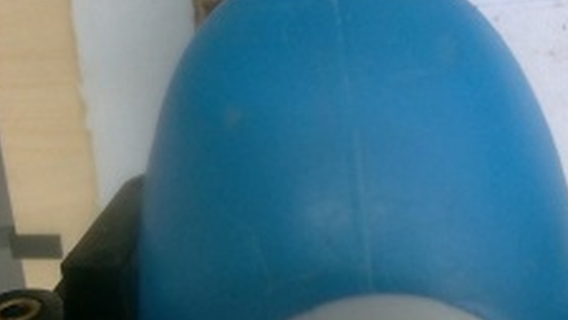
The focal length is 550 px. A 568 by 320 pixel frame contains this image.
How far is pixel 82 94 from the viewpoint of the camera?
419mm

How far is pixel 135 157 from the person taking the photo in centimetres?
41.8

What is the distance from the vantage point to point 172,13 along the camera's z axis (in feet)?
1.319

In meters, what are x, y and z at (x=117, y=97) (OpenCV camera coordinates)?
(-0.126, -0.047, 0.413)

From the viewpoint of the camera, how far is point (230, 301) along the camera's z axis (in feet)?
0.221

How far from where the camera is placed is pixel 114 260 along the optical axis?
0.247 feet

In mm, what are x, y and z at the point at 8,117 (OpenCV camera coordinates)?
(-220, -34, 434)

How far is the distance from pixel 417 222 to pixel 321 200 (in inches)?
0.48

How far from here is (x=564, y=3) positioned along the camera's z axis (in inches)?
15.12

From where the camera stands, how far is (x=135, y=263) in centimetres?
7.7

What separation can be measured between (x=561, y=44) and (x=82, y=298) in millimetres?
396

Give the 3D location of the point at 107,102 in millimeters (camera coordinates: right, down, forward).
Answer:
(-134, -44, 415)

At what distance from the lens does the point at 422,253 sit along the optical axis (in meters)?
0.067

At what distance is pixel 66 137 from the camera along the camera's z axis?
1.410 feet

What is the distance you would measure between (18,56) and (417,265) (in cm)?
43.4

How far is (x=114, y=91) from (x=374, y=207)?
14.81 inches
